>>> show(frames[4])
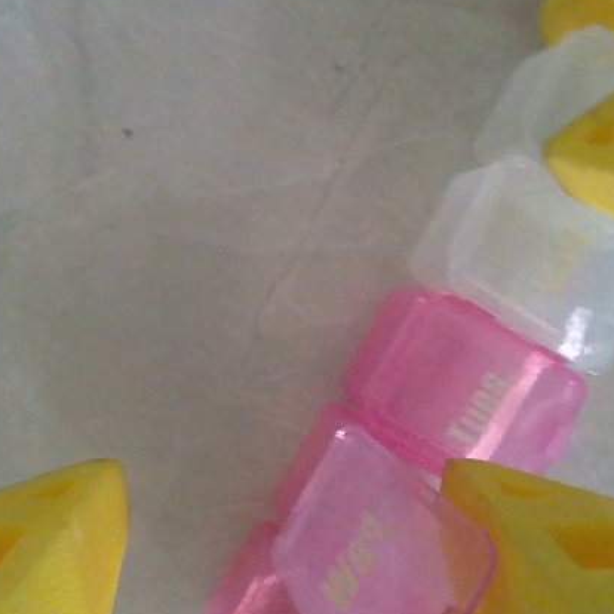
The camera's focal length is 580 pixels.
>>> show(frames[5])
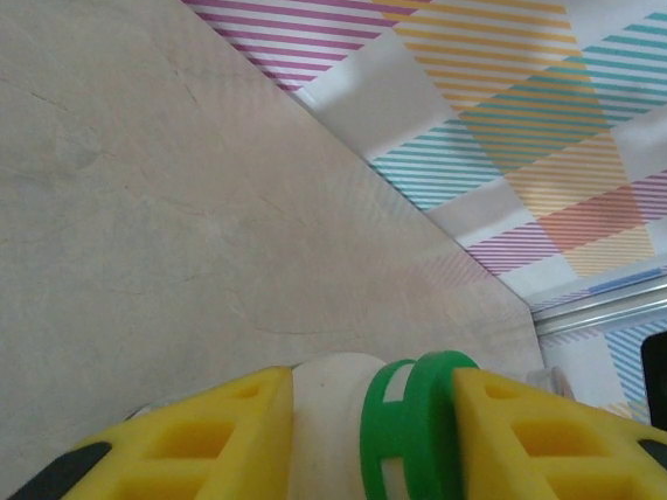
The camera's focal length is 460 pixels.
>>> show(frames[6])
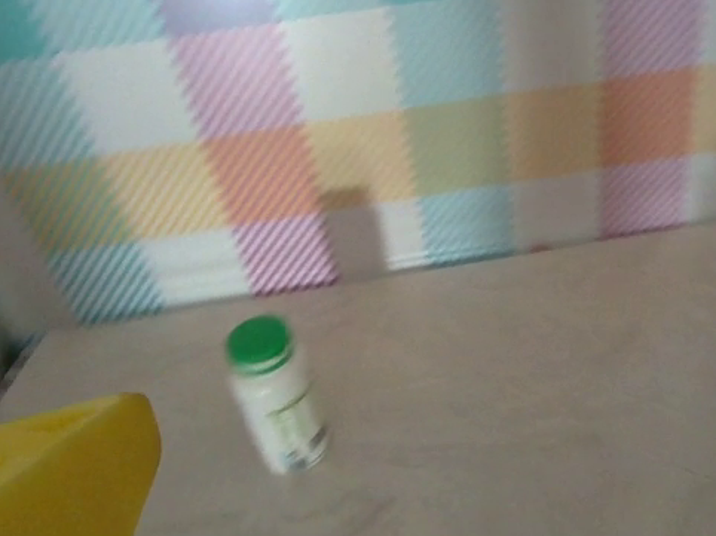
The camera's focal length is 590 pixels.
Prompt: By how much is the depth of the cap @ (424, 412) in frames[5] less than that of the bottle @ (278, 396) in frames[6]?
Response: 277 mm

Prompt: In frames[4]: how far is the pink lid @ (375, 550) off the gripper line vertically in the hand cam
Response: 18 mm down

